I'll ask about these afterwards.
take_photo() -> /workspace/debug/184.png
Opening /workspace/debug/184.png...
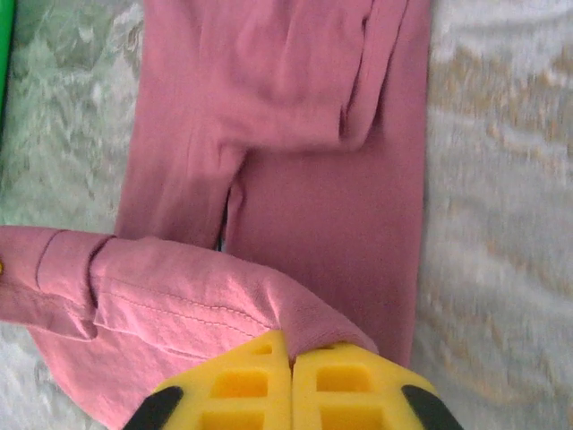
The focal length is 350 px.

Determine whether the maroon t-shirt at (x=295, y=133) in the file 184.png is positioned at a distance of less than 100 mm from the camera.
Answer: no
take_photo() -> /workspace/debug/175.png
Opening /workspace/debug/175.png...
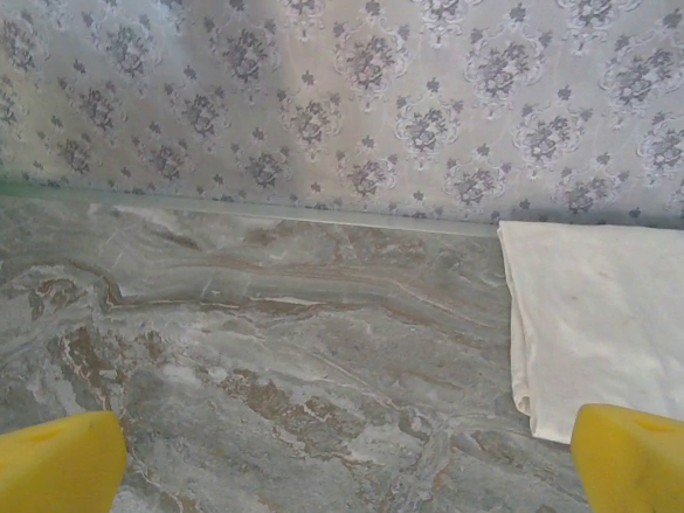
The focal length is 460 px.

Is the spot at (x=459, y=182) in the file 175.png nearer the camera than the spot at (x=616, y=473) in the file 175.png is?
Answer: no
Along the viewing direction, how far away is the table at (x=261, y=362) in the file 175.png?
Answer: Approximately 389 mm.
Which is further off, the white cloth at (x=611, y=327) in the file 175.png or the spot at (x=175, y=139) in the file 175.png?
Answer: The spot at (x=175, y=139) in the file 175.png.
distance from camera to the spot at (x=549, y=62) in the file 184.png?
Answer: Looks like 135 mm.
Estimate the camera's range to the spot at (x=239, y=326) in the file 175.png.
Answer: Roughly 414 mm.
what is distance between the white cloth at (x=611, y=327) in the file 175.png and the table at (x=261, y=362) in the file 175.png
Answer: Somewhere around 300 mm.
